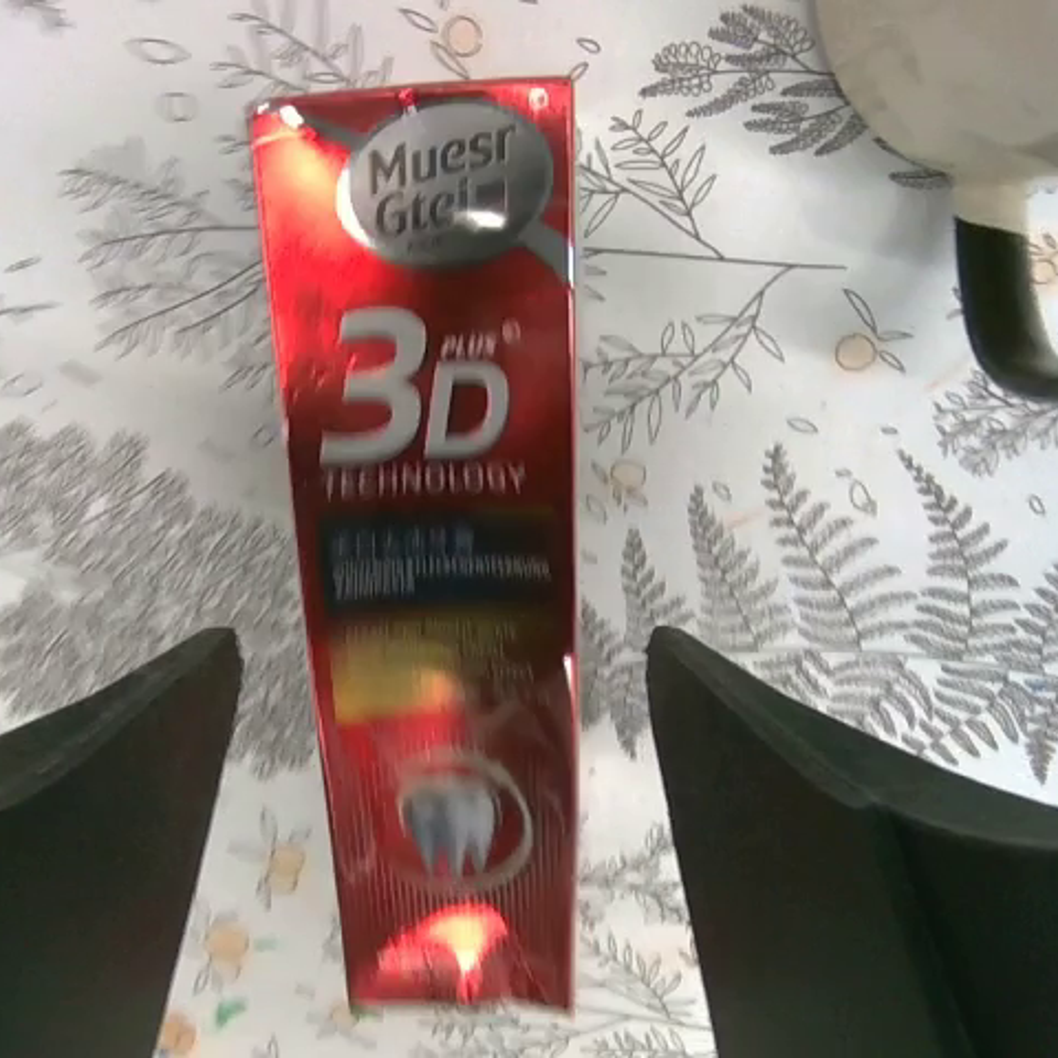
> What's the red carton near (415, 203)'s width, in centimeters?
5.3 cm
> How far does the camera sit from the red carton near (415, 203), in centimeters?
15.1 cm
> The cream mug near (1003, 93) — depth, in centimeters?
11.8 cm
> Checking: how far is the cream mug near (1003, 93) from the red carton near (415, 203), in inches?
3.5 in
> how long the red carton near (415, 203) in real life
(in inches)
7.6 in
